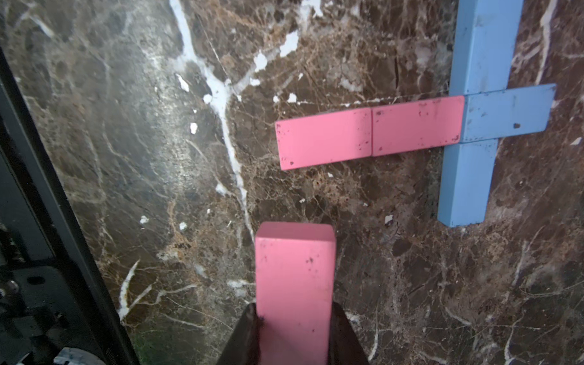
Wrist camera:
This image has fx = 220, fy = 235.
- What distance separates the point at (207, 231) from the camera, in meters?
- 0.159 meters or so.
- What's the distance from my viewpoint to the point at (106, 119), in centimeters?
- I'd estimate 13.2 centimeters.
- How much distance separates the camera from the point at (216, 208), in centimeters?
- Approximately 15.5 centimeters.
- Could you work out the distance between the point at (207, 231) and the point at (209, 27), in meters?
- It's about 0.123 meters.
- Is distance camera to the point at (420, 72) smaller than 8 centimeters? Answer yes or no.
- no
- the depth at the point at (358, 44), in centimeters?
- The point at (358, 44) sits about 13.7 centimeters away.
